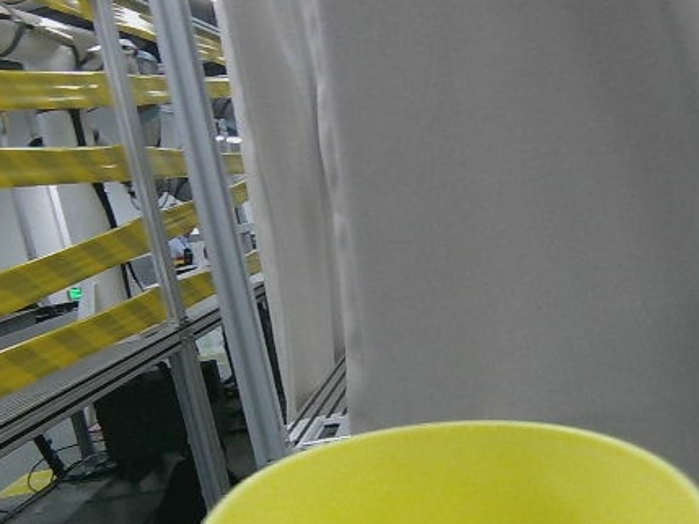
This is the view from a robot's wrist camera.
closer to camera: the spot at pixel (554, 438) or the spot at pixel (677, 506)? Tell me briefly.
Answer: The spot at pixel (677, 506) is closer to the camera.
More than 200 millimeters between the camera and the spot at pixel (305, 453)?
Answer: No.
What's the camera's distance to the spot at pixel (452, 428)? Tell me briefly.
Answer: 143 millimeters from the camera.
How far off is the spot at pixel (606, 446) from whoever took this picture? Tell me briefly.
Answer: I'd say 128 millimeters.
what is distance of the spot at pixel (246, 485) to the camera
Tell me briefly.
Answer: 129 millimeters.
